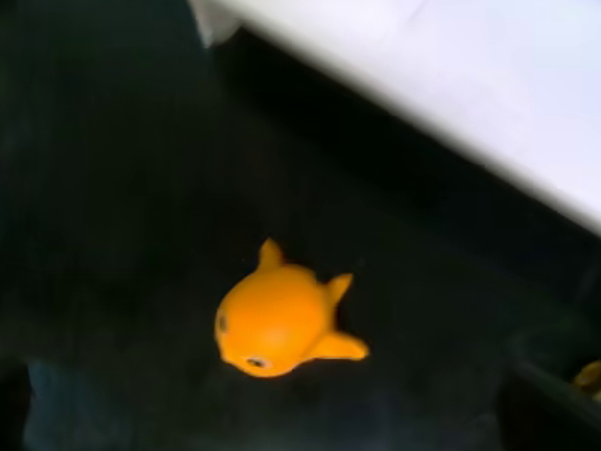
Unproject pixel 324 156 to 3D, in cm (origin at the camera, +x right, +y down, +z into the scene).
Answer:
(1.9, -6.0, 43.5)

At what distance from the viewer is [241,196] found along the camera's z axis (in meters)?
0.429

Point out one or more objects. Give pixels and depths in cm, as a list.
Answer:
- orange toy [280, 322]: 27.6 cm

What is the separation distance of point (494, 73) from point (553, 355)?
20.6 cm

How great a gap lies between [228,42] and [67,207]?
8.73 inches

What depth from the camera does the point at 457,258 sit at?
40.3cm

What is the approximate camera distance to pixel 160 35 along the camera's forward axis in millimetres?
485

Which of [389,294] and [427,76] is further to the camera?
[389,294]

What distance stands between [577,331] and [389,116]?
0.220 meters

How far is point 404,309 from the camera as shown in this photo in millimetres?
394

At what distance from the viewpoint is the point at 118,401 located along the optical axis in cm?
37.9

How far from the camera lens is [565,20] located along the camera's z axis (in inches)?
13.70

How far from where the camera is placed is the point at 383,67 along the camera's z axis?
349 mm

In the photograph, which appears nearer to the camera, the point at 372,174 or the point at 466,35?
the point at 466,35

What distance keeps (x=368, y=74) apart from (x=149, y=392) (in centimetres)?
29.4

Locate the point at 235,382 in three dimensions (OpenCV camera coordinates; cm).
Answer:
(-5.2, 12.5, 38.1)

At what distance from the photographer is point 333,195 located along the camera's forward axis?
0.424 m

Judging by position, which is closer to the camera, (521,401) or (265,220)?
(521,401)
